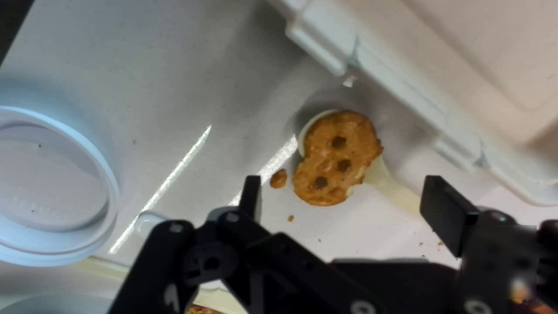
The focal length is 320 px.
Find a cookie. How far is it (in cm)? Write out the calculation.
Position in the image: (338, 161)
Edge pixels: (305, 201), (362, 114)
Size in pixels = √((362 − 305)² + (201 − 114)²) = 104 px
Actual size ≈ 5.9 cm
Depth = focal length × actual size / size in pixels = 320 × 5.9 / 104 = 18.2 cm
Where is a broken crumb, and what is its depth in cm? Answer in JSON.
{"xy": [279, 179], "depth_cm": 18.5}
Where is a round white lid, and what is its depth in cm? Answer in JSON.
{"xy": [52, 187], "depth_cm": 17.8}
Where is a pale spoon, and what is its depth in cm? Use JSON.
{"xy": [392, 189], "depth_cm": 19.4}
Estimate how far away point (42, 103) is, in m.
0.16
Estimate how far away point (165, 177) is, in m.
0.18
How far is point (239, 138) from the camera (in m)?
0.17
